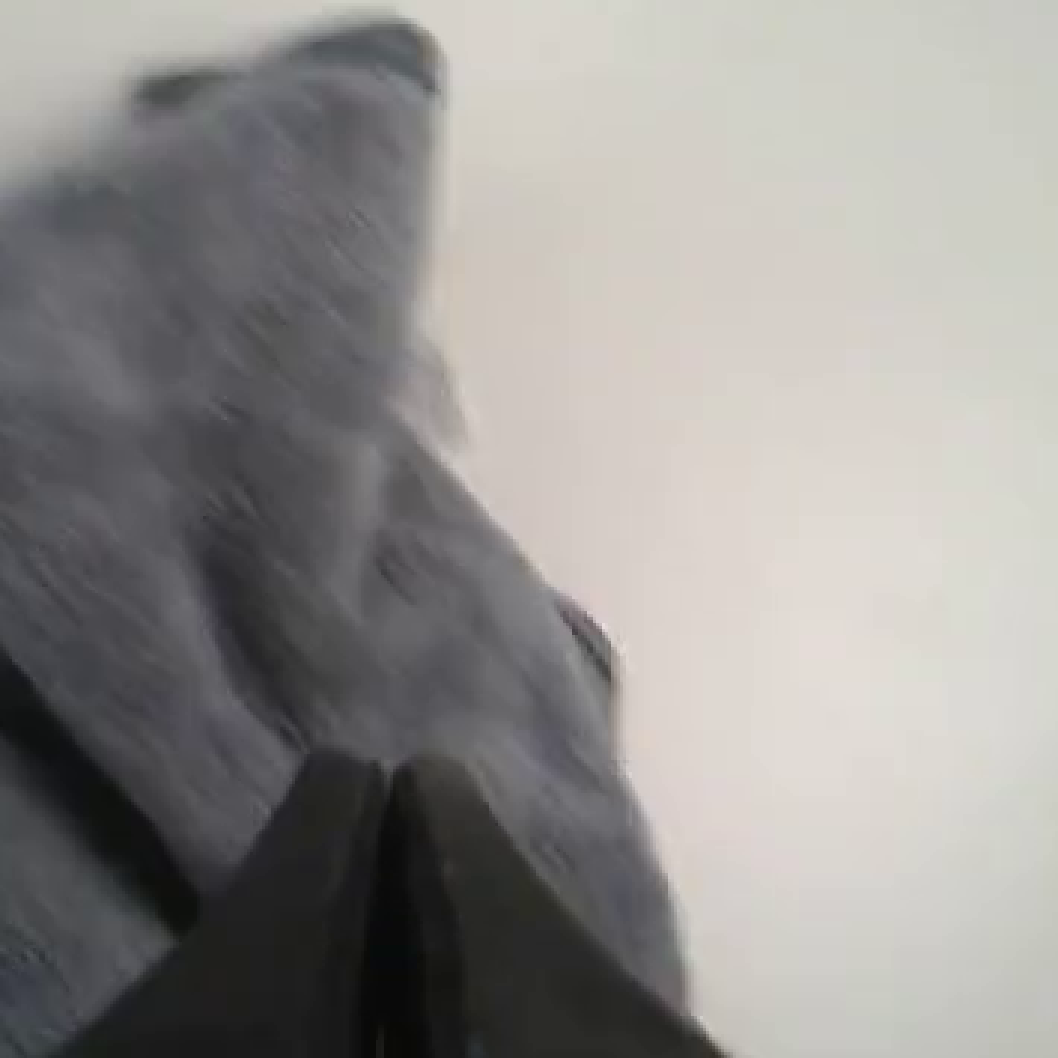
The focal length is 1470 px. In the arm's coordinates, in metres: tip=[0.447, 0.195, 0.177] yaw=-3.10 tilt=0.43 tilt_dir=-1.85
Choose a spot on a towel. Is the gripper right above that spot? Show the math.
Towel: pixel (135, 543)
Spot straight below the gripper: (222, 725)
Offset right in the picture ~ -0.020 m
Offset up in the picture ~ 0.036 m
Picture right, in the arm's axes = (cos(yaw), sin(yaw)) = (cos(-3.10), sin(-3.10)) = (-0.999, -0.042)
Picture up, in the arm's axes = (-sin(yaw), cos(yaw)) = (0.042, -0.999)
Move = offset right * picture right + offset up * picture up = -0.020 * (-0.999, -0.042) + 0.036 * (0.042, -0.999) = (0.021, -0.035) m
Target = tip + move = (0.447, 0.195) + (0.021, -0.035) = (0.468, 0.160) m
Distance to move = sqrt(0.021**2 + (-0.035)**2) = 0.041 m
Lined up (within 0.02 m)? 0.041 >= 0.02, so no
